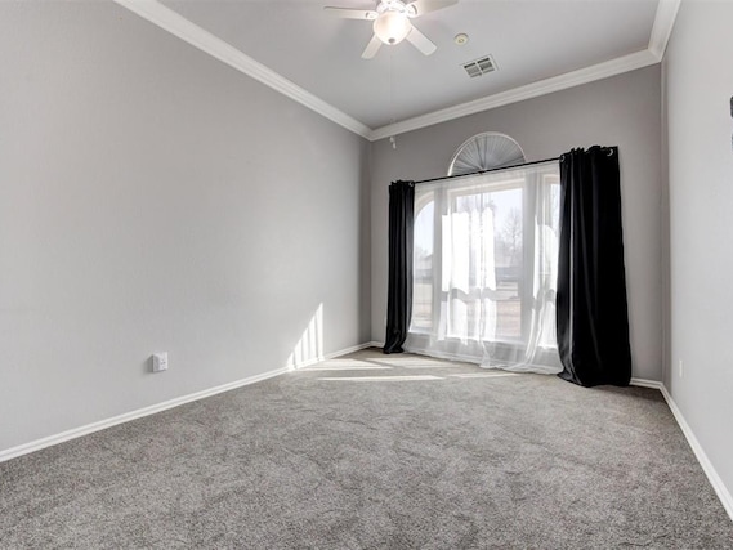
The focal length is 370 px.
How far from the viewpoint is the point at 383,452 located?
203 centimetres

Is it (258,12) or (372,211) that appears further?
(372,211)

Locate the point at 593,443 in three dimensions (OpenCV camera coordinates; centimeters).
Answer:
(132, 98, 207)

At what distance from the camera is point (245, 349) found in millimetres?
3338

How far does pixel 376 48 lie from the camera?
106 inches

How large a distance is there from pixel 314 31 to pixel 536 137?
229cm

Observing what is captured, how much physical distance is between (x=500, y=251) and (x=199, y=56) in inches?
128

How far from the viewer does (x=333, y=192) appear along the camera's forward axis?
4323 mm

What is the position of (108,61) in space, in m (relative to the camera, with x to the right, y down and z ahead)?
(-1.68, -1.40, 2.47)

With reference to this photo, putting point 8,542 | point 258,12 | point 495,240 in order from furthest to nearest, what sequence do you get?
point 495,240 > point 258,12 > point 8,542

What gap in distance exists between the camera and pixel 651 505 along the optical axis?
1.50m

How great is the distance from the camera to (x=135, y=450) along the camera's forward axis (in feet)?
6.94

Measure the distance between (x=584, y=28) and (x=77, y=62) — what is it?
355cm

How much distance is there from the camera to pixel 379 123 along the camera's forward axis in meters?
4.58

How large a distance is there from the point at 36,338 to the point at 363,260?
10.7 feet

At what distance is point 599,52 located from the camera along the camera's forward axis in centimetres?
305

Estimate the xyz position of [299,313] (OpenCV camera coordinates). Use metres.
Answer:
(-0.70, 0.41, 3.89)

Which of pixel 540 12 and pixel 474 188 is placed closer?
pixel 540 12

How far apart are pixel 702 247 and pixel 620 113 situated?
73.7 inches

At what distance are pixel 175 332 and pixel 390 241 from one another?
2614 millimetres

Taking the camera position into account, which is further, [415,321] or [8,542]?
[415,321]

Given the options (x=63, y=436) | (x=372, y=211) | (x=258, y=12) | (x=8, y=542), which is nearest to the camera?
(x=8, y=542)

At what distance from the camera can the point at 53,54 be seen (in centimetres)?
224
